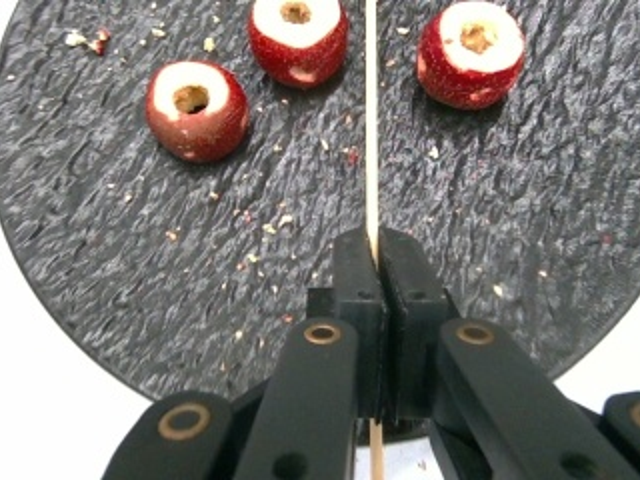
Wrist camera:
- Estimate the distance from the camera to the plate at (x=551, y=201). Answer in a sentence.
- From where the picture was taken, the plate at (x=551, y=201) is about 5.0 inches away.
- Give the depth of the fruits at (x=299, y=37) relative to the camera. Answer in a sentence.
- The z-distance from the camera to the fruits at (x=299, y=37) is 5.0 inches.
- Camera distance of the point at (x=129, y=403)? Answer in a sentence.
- Along the camera's viewing axis, the point at (x=129, y=403) is 5.1 inches out.
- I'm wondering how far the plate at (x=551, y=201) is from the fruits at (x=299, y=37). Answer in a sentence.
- In the real scene, the fruits at (x=299, y=37) and the plate at (x=551, y=201) are separated by 3.5 inches, point to point.
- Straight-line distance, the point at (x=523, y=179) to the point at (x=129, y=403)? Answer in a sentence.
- A straight line from the point at (x=523, y=179) to the point at (x=129, y=403) would be 5.4 inches long.
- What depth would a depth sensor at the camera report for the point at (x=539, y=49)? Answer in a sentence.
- In camera coordinates, the point at (x=539, y=49) has a depth of 5.5 inches.
